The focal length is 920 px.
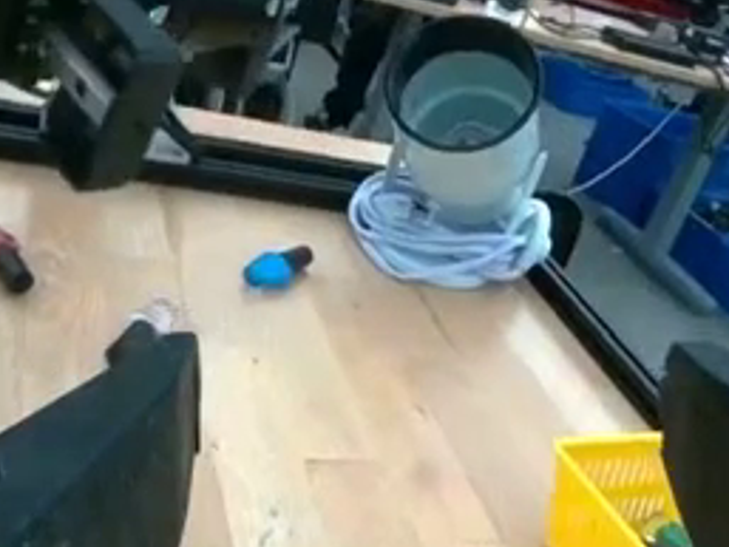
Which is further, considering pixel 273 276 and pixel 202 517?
pixel 273 276

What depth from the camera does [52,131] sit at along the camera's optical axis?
28.5 cm

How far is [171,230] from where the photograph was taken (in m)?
0.643

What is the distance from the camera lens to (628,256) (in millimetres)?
3183

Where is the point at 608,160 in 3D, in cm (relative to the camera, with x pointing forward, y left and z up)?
(341.2, -89.8, 42.2)

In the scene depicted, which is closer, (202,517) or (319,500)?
(202,517)

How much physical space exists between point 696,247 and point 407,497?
2.846 meters

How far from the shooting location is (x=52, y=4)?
11.07 inches

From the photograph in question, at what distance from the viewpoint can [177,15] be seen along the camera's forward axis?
0.340m

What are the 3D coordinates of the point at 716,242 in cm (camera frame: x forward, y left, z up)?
(302.5, -114.0, 10.5)

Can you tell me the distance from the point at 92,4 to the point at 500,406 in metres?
0.390

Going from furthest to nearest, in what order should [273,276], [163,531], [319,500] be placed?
1. [273,276]
2. [319,500]
3. [163,531]

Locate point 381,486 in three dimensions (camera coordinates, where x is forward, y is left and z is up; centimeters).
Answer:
(47.4, -0.8, -10.7)

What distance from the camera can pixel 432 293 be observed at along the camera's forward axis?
26.81 inches

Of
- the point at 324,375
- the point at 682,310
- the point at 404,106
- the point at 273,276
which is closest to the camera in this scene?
the point at 324,375

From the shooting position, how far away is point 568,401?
1.981 feet

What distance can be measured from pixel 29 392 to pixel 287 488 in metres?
0.136

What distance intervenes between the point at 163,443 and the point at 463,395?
0.493 meters

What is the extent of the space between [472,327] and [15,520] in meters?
0.599

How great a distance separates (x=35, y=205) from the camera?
61.5 centimetres

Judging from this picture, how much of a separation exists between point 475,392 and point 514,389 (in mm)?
33

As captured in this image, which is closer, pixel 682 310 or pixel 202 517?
pixel 202 517

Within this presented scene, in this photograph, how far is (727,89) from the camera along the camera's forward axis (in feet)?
8.468
